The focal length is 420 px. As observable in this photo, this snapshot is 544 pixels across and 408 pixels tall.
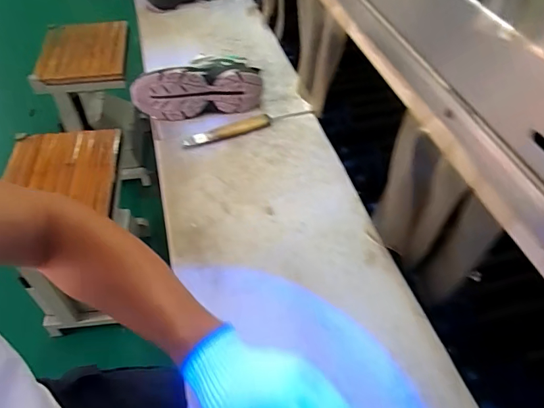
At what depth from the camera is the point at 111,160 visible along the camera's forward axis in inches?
45.35

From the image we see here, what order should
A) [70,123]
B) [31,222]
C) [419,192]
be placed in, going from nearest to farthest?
[31,222] < [419,192] < [70,123]

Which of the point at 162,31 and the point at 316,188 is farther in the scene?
the point at 162,31

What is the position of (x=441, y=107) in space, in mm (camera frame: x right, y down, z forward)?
(171, -98, 434)

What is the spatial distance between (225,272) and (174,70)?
364 millimetres

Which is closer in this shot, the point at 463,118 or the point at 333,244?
the point at 463,118

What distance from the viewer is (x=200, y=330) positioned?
42.0cm

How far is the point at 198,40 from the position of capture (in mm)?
1008

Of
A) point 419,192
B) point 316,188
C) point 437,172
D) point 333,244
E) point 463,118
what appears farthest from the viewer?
point 316,188

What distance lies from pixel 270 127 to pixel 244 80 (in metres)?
0.097

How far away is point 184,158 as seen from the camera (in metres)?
0.714

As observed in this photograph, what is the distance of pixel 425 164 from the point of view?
1.598 ft

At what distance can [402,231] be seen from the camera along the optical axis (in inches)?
22.86

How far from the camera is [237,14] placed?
1086 mm

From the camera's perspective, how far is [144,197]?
1.680 m

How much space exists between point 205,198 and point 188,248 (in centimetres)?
9.9

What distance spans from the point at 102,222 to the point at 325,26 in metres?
0.465

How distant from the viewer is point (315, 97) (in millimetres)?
800

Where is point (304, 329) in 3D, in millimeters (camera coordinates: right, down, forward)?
(39, 154, 514)

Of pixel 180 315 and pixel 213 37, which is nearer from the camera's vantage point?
pixel 180 315

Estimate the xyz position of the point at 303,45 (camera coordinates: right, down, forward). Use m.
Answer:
(0.064, -0.324, 0.859)

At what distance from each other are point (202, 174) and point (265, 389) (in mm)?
409

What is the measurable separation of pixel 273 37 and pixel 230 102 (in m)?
0.294
